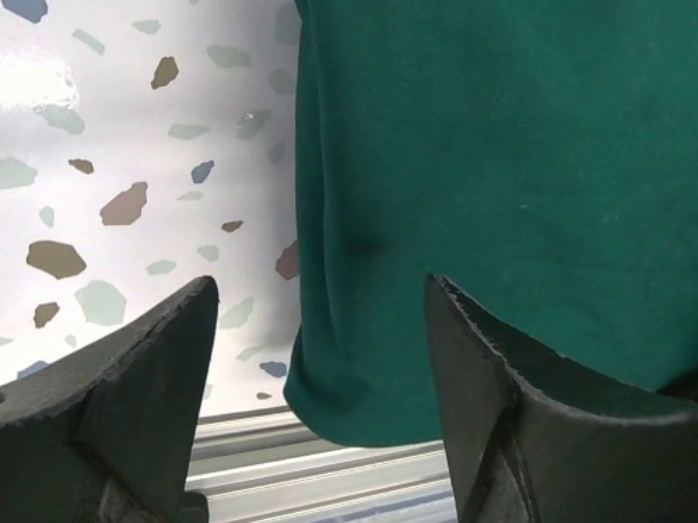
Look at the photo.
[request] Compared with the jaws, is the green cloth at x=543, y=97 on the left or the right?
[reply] right
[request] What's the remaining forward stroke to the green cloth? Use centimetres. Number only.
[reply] 5.6
